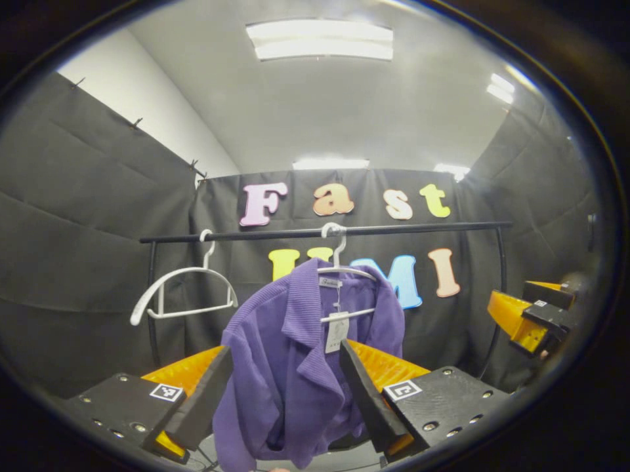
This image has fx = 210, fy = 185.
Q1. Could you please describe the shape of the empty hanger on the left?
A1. It is roughly a half-circle, with a curved top, a straight bar across the bottom and a hook above.

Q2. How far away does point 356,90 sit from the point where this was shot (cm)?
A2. 149.8

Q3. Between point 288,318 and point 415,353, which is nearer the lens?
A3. point 288,318

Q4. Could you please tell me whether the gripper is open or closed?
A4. It is open.

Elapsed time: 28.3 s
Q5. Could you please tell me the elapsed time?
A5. 28.3 s

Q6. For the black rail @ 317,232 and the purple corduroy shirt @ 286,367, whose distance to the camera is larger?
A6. black rail

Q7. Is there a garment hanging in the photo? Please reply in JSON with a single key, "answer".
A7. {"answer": "yes"}

